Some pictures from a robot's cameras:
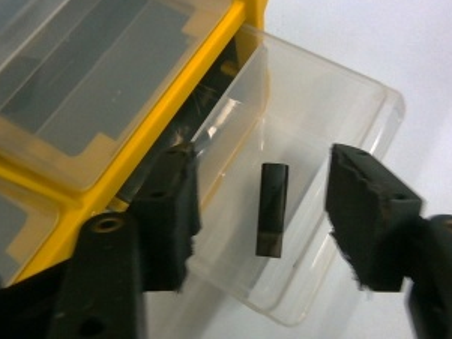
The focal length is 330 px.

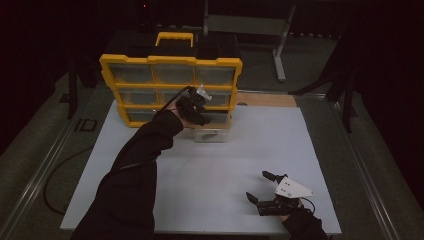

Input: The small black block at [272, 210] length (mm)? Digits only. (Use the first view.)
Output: 58
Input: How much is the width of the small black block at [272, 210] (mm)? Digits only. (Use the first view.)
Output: 16
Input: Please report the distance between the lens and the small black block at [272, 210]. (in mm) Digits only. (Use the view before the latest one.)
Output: 206
